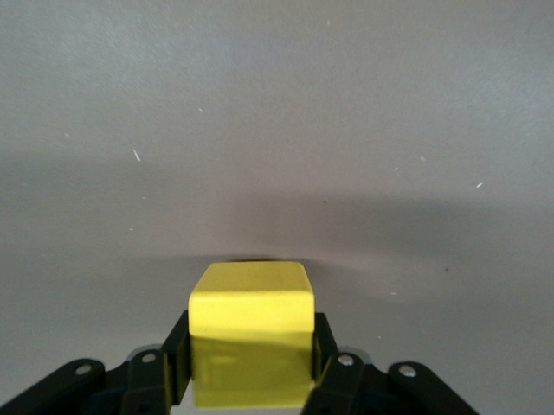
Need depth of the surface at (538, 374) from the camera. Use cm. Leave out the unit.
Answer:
21.3
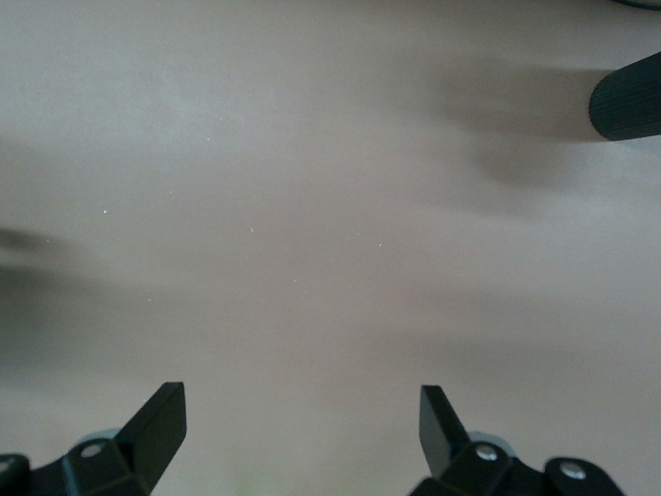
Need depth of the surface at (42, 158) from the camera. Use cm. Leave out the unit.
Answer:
58.2
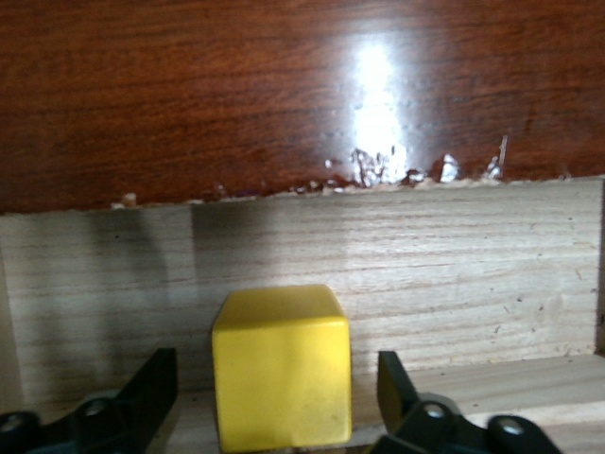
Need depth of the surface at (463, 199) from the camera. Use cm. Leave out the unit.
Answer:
17.8
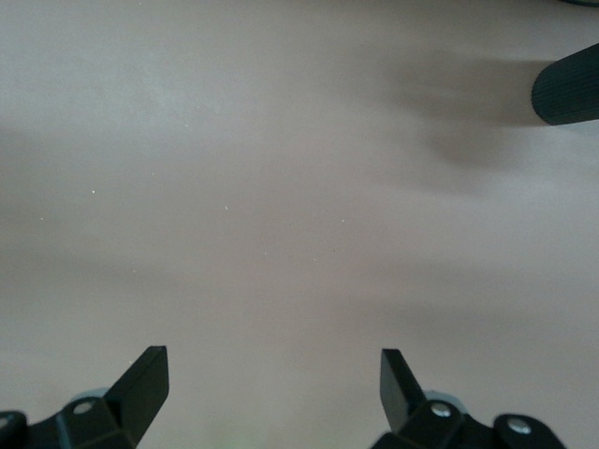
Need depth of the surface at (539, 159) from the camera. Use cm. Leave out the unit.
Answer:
57.0
